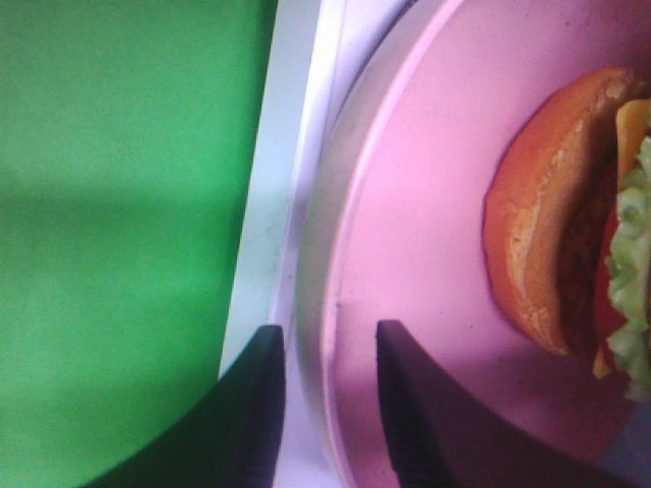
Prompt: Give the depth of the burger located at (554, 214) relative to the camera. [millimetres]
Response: 166 millimetres.

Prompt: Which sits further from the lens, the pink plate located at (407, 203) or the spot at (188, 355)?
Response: The spot at (188, 355).

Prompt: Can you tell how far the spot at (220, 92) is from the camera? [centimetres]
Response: 18 centimetres.

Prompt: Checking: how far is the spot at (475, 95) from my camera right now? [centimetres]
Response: 17 centimetres.

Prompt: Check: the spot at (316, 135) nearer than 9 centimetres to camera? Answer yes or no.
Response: No.

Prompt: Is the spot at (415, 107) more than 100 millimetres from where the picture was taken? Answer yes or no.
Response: Yes.

